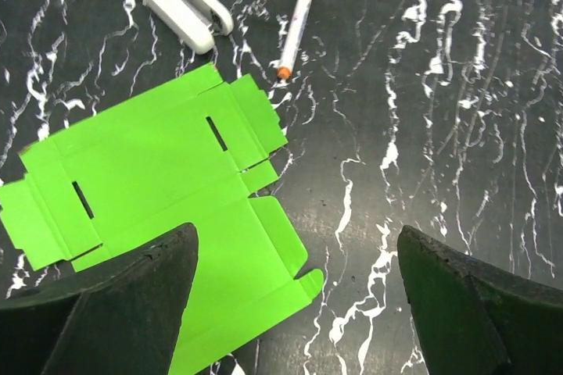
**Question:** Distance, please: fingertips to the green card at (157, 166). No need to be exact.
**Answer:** 19 centimeters

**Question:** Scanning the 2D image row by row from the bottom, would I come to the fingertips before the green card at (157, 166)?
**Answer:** yes

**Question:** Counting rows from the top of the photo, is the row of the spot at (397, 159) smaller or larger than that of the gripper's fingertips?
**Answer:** smaller

